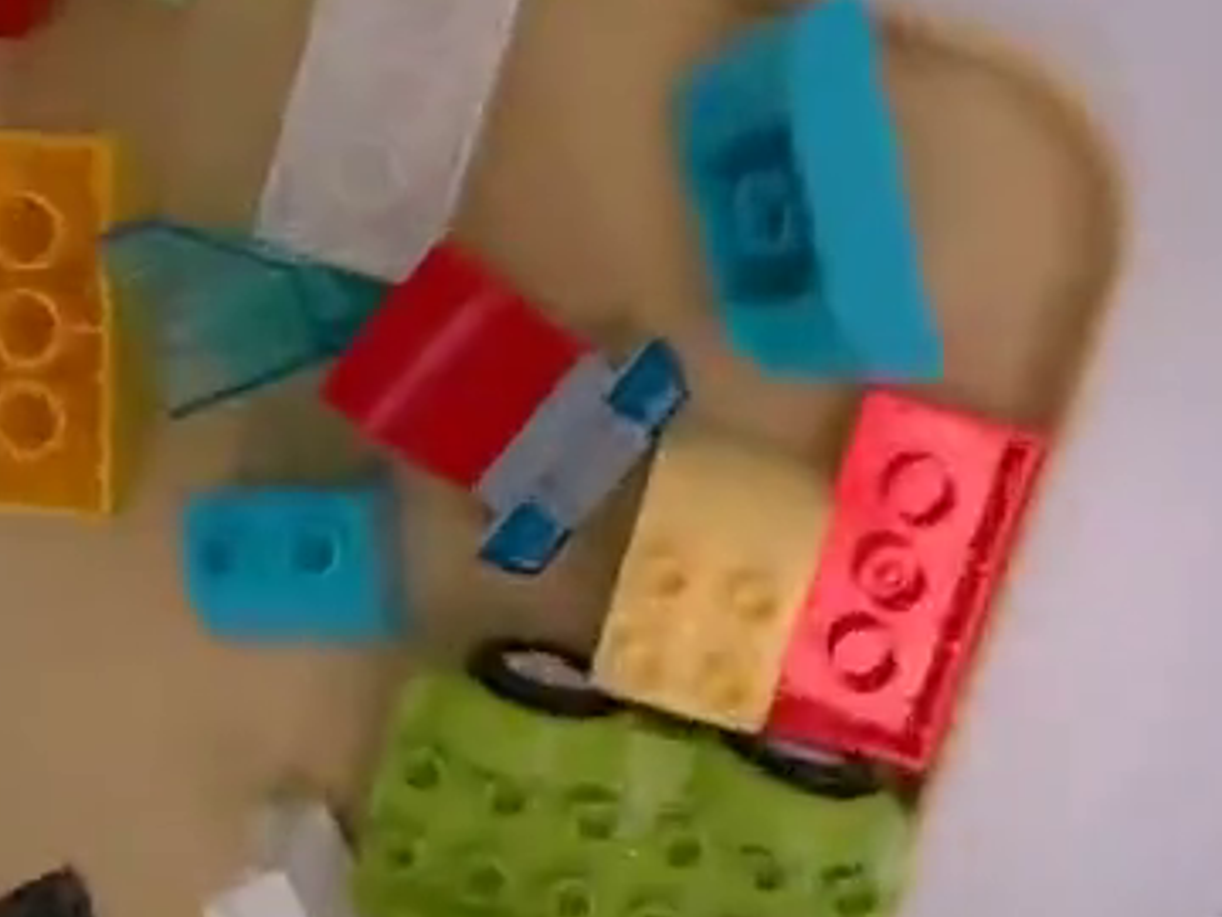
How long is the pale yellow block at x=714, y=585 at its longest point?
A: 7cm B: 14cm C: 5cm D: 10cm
C
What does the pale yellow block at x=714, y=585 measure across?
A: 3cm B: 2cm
A
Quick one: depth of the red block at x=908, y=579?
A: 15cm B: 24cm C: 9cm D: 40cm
B
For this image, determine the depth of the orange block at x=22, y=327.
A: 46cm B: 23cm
B
